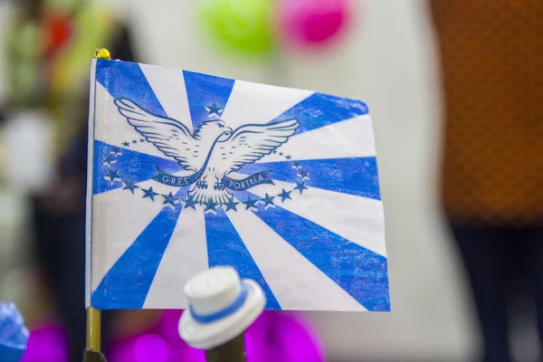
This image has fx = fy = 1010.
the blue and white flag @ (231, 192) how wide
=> 15.7 centimetres
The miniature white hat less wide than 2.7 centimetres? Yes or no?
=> no
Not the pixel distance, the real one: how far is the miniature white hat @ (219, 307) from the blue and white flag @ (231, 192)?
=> 10.9 centimetres
